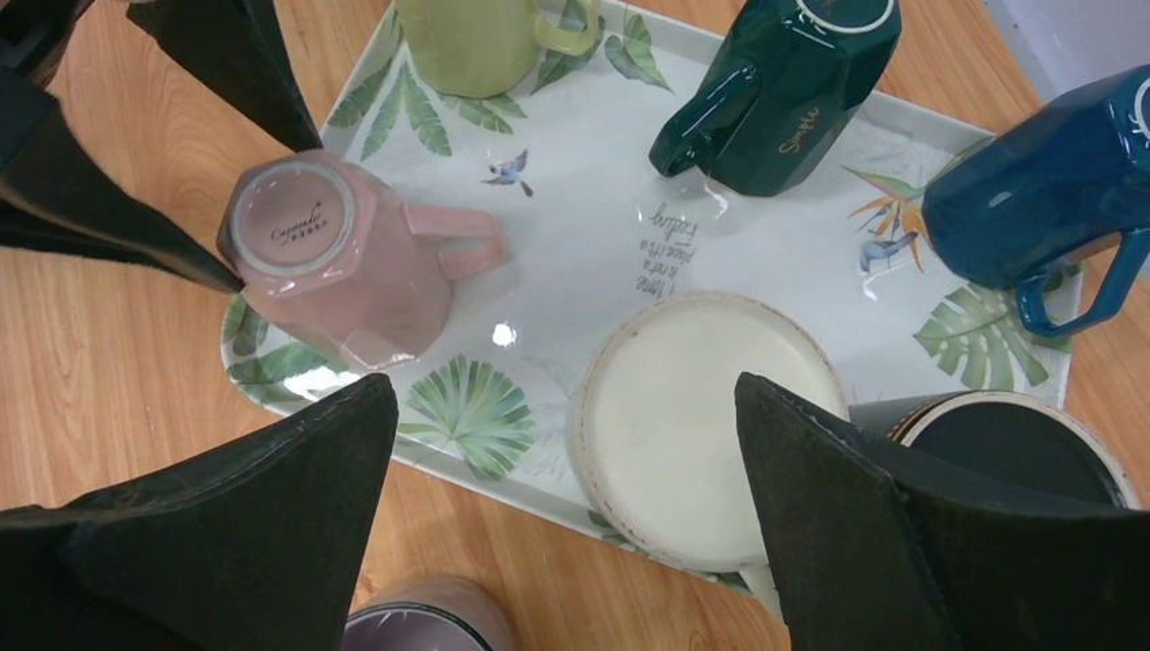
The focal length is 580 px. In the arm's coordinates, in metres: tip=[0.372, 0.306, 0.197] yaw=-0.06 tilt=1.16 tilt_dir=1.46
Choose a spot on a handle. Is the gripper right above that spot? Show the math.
Handle: pixel (1032, 315)
Where the gripper would land: (530, 443)
Gap right in the picture ~ 0.285 m
Gap up in the picture ~ 0.068 m
Picture right, in the arm's axes = (cos(yaw), sin(yaw)) = (cos(-0.06), sin(-0.06)) = (0.998, -0.060)
Picture up, in the arm's axes = (-sin(yaw), cos(yaw)) = (0.060, 0.998)
Move = gap right * picture right + gap up * picture up = 0.285 * (0.998, -0.060) + 0.068 * (0.060, 0.998) = (0.289, 0.051) m
Goal = tip + move = (0.372, 0.306) + (0.289, 0.051) = (0.661, 0.357) m
Length of the move = sqrt(0.289**2 + 0.051**2) = 0.293 m
Lined up (within 0.02 m)? 0.293 >= 0.02, so no
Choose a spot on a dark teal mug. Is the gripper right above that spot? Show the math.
Dark teal mug: pixel (796, 68)
Where the gripper would land: (530, 443)
Gap right in the picture ~ 0.117 m
Gap up in the picture ~ 0.158 m
Picture right, in the arm's axes = (cos(yaw), sin(yaw)) = (cos(-0.06), sin(-0.06)) = (0.998, -0.060)
Picture up, in the arm's axes = (-sin(yaw), cos(yaw)) = (0.060, 0.998)
Move = gap right * picture right + gap up * picture up = 0.117 * (0.998, -0.060) + 0.158 * (0.060, 0.998) = (0.126, 0.151) m
Goal = tip + move = (0.372, 0.306) + (0.126, 0.151) = (0.498, 0.457) m
Length of the move = sqrt(0.126**2 + 0.151**2) = 0.197 m
Lined up (within 0.02 m)? 0.197 >= 0.02, so no
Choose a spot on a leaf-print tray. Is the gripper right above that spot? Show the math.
Leaf-print tray: pixel (624, 236)
Where the gripper would land: (530, 443)
Gap right in the picture ~ 0.054 m
Gap up in the picture ~ 0.118 m
Picture right, in the arm's axes = (cos(yaw), sin(yaw)) = (cos(-0.06), sin(-0.06)) = (0.998, -0.060)
Picture up, in the arm's axes = (-sin(yaw), cos(yaw)) = (0.060, 0.998)
Move = gap right * picture right + gap up * picture up = 0.054 * (0.998, -0.060) + 0.118 * (0.060, 0.998) = (0.061, 0.115) m
Goal = tip + move = (0.372, 0.306) + (0.061, 0.115) = (0.433, 0.421) m
Length of the move = sqrt(0.061**2 + 0.115**2) = 0.130 m
Lined up (within 0.02 m)? 0.130 >= 0.02, so no
